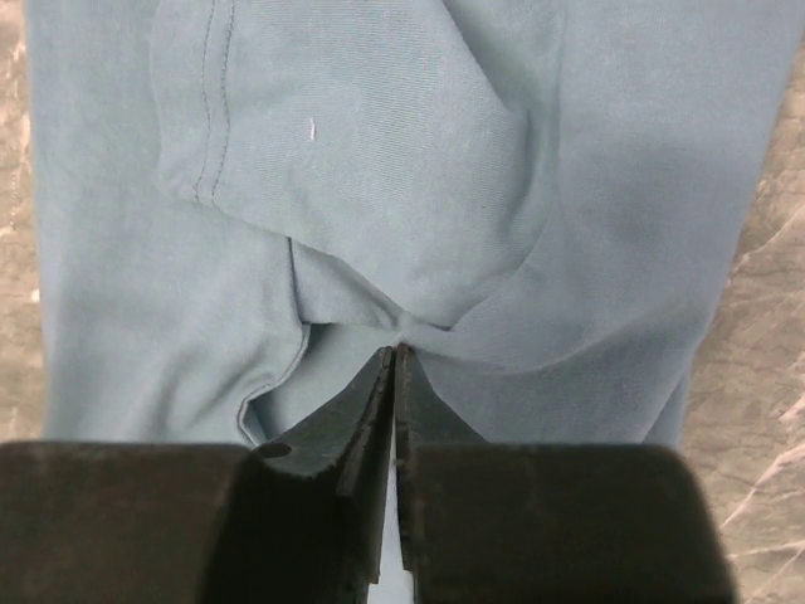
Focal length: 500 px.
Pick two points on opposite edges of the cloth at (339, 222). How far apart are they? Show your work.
Actual span ~ 23.9 cm
Opposite edges: (38, 222), (741, 222)
Span in pixels = 741 - 38 = 703 px
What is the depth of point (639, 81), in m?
0.125
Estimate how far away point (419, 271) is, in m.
0.151
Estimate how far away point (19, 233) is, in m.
0.195
